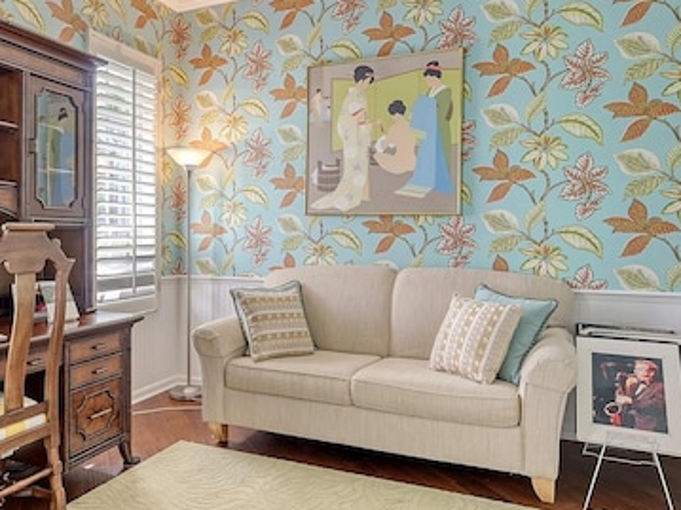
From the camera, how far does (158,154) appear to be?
419cm

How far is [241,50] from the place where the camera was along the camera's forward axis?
423 cm

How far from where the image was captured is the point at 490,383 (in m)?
2.94

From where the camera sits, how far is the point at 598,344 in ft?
9.98

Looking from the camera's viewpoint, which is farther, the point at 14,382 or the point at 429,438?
the point at 429,438

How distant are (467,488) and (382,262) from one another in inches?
59.5

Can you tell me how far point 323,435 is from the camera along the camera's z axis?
3.18 m

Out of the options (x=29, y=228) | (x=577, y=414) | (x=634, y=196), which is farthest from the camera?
(x=634, y=196)

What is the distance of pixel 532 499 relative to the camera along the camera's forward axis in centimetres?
285

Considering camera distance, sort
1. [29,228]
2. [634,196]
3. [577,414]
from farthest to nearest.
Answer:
[634,196] → [577,414] → [29,228]

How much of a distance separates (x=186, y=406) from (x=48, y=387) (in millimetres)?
1786

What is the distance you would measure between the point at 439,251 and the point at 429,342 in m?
0.62

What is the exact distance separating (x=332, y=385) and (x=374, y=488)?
0.53 meters

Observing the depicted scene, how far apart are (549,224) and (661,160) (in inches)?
25.8

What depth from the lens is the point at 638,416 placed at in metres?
2.80

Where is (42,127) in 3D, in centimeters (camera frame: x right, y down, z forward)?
(-152, -65, 287)

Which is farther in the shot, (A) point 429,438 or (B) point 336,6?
(B) point 336,6

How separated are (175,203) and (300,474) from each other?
7.55ft

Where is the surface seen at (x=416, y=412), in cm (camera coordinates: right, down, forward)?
(36, 77, 297)

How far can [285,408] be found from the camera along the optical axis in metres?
3.24

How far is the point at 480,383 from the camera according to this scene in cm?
293

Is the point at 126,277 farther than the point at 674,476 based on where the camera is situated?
Yes

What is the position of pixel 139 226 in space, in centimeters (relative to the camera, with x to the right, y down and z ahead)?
(-140, -20, 398)
